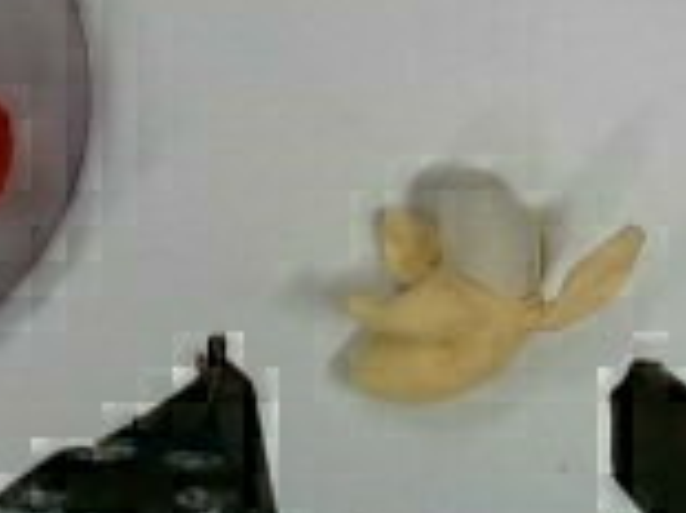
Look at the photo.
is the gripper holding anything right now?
no, nothing between its fingers is gripped

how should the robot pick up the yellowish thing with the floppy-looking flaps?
gently, gripping around its main body

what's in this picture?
a yellowish, peel-like object with a pale rounded part sits on a white surface between two dark gripper fingers, with the edge of a round see-through item with some red on it at the left.

camera to the point at [475, 302] distance pls
In inches, please.
23in.

What distance separates point [360, 152] from the camera in inches?
23in.

